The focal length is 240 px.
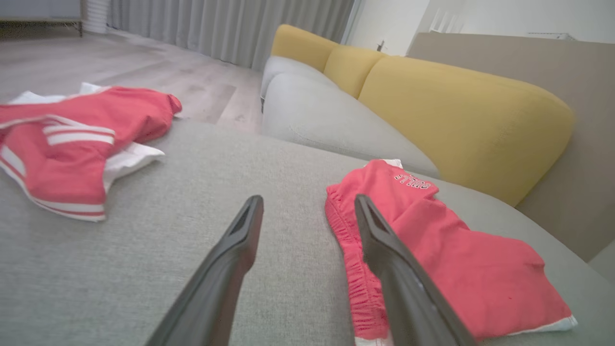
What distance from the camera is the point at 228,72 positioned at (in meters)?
2.672

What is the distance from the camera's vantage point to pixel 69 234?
0.537 feet

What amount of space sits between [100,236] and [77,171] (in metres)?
0.051

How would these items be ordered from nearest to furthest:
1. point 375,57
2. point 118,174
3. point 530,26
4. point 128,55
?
1. point 118,174
2. point 530,26
3. point 375,57
4. point 128,55

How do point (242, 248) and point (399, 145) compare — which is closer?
point (242, 248)

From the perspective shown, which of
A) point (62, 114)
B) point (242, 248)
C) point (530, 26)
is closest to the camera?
point (242, 248)

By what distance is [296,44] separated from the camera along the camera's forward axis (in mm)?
2575

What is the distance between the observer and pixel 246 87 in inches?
92.64

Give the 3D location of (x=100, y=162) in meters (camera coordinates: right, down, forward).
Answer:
(-0.162, -0.017, 0.177)

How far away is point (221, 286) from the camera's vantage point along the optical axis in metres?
0.065

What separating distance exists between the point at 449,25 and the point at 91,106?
211.7 centimetres

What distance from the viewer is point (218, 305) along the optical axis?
0.061 metres

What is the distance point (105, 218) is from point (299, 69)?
1.867m

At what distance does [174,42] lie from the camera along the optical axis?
3.104 meters

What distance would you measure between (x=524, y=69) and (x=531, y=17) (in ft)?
1.521

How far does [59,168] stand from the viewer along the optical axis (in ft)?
0.533

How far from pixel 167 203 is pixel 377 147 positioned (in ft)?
2.058

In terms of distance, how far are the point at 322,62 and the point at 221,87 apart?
4.059 ft

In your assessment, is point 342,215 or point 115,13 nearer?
point 342,215

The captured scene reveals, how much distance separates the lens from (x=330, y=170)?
37.7 cm

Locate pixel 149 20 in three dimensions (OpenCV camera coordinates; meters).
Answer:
(-2.067, -2.130, 2.929)

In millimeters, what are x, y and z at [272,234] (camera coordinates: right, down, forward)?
(-34, 48, 224)

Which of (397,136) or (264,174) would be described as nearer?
(264,174)
